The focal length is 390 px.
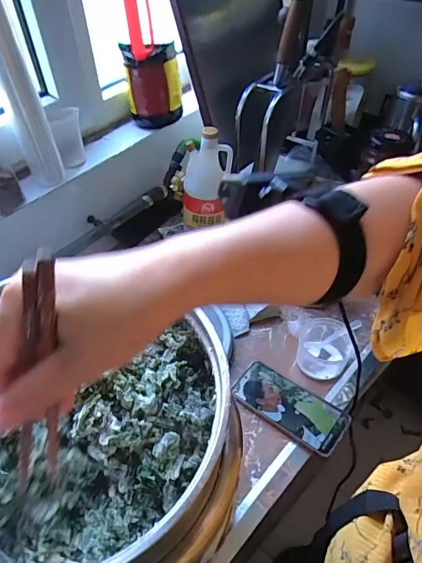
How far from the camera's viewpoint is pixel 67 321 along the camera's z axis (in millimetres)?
179

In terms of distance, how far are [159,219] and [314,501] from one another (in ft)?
2.993

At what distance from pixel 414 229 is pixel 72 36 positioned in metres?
0.710

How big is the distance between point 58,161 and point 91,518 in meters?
0.611

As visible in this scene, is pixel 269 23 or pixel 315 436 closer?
pixel 315 436

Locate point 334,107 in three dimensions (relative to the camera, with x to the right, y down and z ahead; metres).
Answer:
(0.257, -0.358, 0.907)

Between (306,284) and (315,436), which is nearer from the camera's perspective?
(306,284)

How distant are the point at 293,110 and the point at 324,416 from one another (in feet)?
2.231

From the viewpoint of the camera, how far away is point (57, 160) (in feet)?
2.297

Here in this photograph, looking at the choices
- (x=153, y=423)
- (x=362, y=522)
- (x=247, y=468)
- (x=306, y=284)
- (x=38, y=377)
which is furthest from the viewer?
(x=247, y=468)

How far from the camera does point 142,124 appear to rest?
82.8 centimetres

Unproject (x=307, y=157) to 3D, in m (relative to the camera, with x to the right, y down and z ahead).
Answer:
(0.221, -0.279, 0.979)

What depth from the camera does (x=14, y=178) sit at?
25.57 inches

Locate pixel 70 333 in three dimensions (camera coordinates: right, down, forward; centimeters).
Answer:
(-6.8, 2.5, 18.2)

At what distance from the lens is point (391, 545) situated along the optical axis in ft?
1.081

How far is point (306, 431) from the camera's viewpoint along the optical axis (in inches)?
21.28

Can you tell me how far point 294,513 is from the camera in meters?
1.098

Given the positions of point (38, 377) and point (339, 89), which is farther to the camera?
point (339, 89)

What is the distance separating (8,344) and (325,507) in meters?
1.200

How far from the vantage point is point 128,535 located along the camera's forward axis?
24.9cm

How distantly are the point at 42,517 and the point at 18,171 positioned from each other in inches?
23.71

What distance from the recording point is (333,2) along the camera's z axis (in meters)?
0.849

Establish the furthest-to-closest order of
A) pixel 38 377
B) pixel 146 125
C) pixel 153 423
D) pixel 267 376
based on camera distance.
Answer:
pixel 146 125 → pixel 267 376 → pixel 153 423 → pixel 38 377
